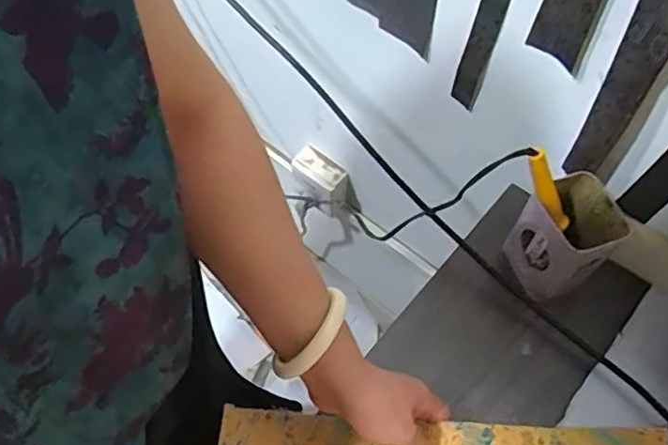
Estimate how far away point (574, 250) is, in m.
0.524
